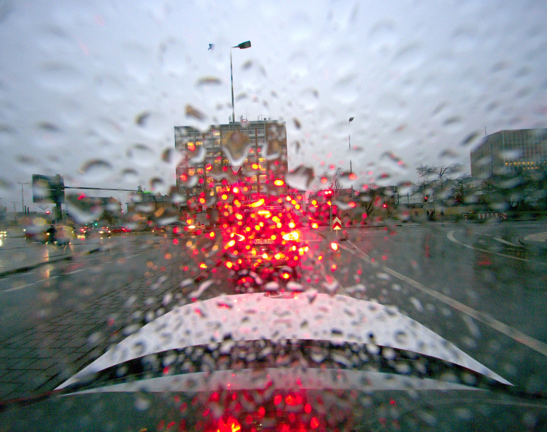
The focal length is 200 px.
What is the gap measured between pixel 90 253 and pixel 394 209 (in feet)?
196

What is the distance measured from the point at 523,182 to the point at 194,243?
2689 inches

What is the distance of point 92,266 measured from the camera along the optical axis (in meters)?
7.34

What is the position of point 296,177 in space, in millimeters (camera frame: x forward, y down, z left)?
(15830, -2809, -1508)

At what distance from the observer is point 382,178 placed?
11.6 m

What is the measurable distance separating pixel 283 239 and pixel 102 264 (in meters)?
7.21

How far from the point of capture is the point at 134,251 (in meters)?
52.3

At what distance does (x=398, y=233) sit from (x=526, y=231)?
6.14 meters

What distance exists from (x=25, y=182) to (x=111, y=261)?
2882 inches

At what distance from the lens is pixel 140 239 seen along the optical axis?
53.4 m

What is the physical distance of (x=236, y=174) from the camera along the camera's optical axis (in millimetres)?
12757

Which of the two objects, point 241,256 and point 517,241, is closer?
point 241,256

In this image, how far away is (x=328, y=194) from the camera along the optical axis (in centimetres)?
1258

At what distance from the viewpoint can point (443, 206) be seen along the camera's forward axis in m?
46.4

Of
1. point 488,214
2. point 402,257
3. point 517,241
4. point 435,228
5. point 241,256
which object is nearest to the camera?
point 241,256

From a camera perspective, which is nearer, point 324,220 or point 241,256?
point 241,256

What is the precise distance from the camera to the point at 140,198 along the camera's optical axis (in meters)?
53.4

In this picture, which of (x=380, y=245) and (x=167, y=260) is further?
(x=380, y=245)

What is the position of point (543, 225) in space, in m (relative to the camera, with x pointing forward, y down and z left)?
(13.49, 0.69, -17.54)

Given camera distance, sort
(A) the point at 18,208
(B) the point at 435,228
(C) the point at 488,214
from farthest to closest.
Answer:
(A) the point at 18,208 → (C) the point at 488,214 → (B) the point at 435,228

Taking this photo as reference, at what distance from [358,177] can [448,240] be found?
5.52 m

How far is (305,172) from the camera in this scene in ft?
51.4

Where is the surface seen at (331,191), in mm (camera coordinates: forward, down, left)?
(12465, -1417, -3262)
